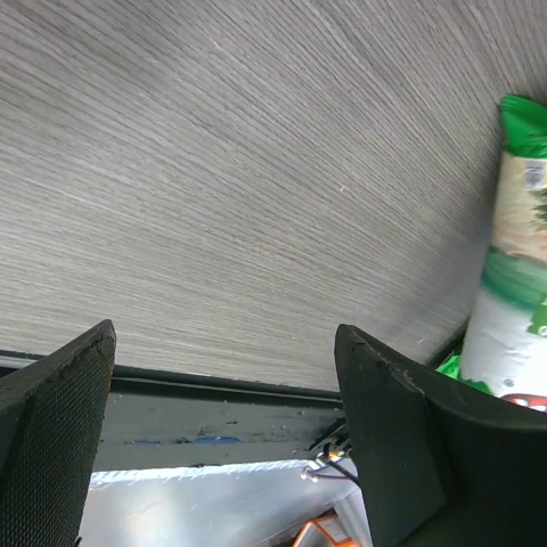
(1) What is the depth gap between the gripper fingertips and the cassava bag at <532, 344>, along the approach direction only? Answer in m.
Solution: Something like 0.068 m.
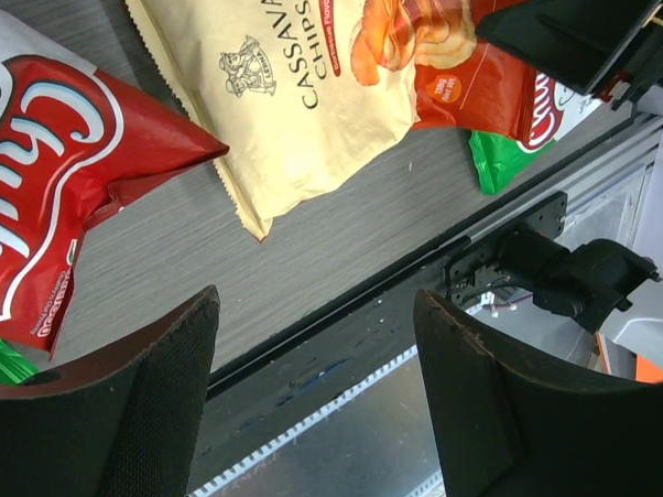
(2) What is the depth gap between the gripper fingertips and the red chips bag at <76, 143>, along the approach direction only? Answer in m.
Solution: Something like 0.086 m.
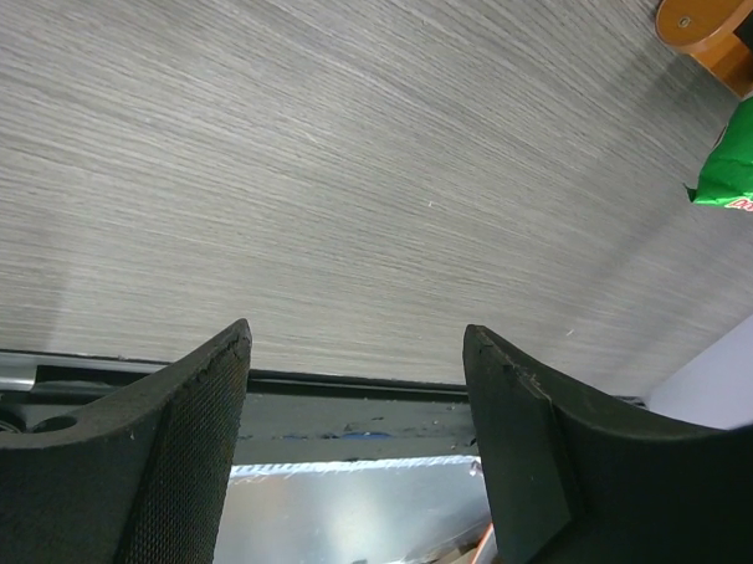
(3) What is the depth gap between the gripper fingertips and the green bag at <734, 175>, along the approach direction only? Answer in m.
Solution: Something like 0.125 m.
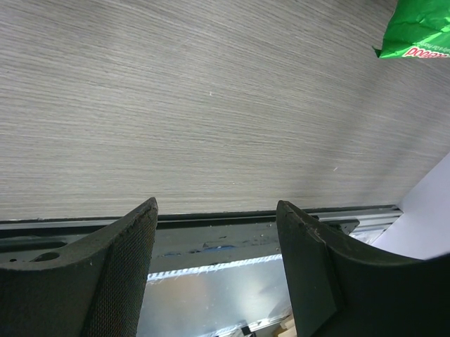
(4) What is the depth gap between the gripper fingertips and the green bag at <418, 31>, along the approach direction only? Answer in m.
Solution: Something like 0.130 m.
